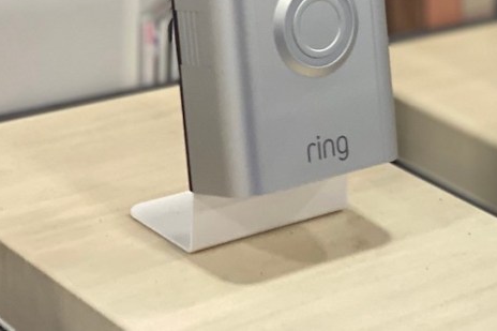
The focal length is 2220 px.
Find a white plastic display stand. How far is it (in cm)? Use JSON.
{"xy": [236, 212], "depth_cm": 65.9}
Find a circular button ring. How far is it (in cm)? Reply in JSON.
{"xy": [315, 24], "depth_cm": 64.0}
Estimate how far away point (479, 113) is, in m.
0.778
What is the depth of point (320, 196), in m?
0.678
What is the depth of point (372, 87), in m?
0.654
